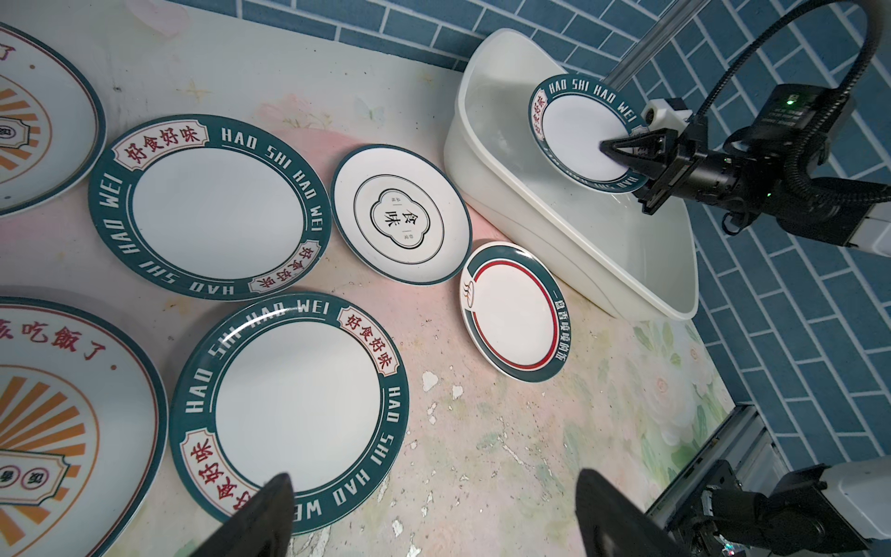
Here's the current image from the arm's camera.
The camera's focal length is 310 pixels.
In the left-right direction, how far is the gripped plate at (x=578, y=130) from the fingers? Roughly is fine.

right: 18 cm

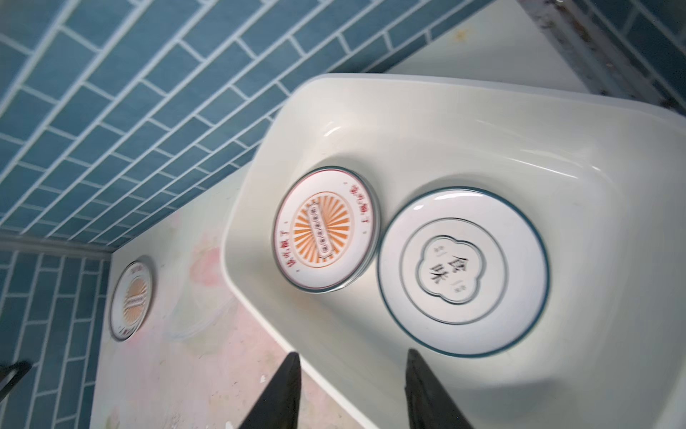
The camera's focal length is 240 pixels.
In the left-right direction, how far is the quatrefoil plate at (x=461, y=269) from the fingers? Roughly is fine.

right: 14 cm

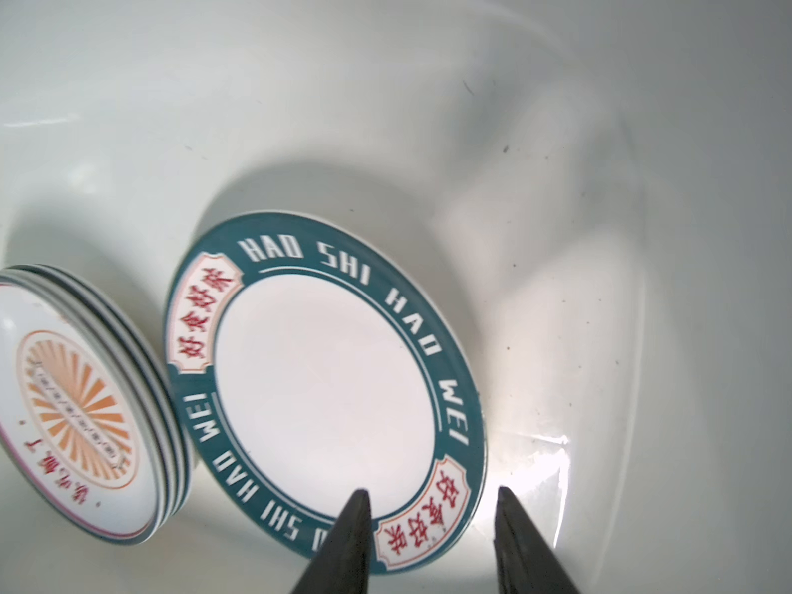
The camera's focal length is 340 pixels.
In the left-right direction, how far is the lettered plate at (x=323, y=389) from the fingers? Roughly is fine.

left: 5 cm

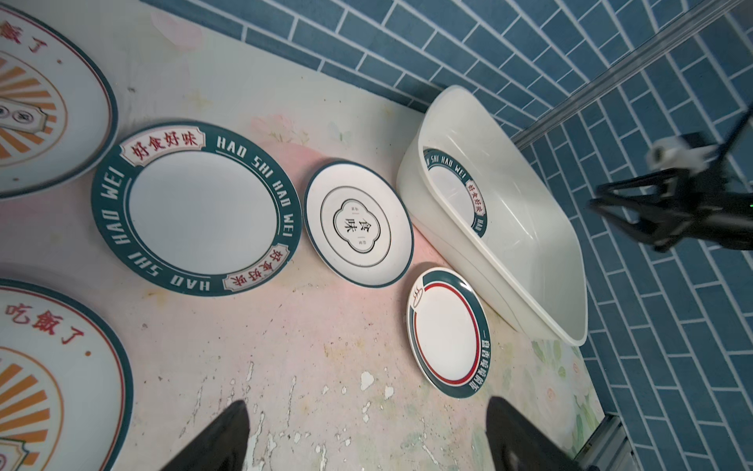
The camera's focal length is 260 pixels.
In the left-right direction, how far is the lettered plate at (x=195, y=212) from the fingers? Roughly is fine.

left: 18 cm

